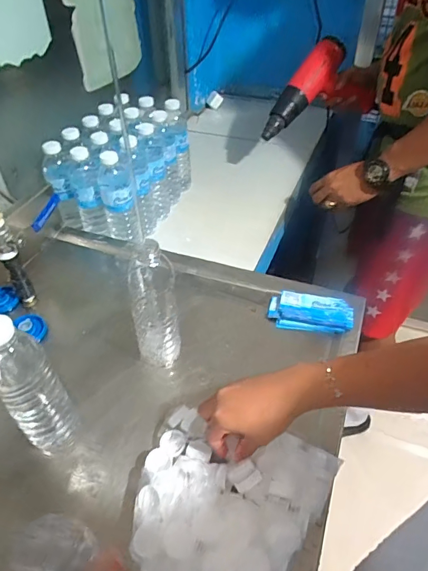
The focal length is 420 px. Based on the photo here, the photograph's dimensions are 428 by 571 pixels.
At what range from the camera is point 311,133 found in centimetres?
126.4

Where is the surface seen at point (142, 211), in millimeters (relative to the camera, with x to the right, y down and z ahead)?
(-147, -151, 854)

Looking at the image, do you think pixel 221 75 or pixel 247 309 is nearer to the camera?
pixel 247 309

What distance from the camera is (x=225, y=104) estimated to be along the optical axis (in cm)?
133.7

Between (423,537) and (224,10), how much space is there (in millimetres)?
1368

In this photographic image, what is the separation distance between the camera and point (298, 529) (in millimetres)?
409

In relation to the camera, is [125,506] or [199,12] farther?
[199,12]

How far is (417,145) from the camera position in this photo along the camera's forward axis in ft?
2.410

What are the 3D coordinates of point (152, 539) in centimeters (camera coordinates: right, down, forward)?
(-6.3, 26.0, 42.8)

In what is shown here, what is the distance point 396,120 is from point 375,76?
0.215 metres

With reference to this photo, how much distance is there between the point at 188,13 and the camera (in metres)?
1.204

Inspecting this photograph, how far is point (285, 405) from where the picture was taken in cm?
42.0

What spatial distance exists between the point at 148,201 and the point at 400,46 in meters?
0.576

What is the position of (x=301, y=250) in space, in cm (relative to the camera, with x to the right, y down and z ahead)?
(32.5, -12.9, 156.1)

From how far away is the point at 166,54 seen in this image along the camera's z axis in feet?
3.998

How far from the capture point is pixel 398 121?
0.864 meters

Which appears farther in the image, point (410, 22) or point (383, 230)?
point (383, 230)

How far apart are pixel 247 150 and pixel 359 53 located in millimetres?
639

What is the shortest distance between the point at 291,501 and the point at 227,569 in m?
0.098

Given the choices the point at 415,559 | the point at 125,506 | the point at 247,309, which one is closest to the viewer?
the point at 415,559

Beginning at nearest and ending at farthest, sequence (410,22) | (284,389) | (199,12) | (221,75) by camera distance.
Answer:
(284,389) → (410,22) → (199,12) → (221,75)

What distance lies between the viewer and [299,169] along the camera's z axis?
1211 mm

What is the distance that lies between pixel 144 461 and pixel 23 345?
0.196 meters
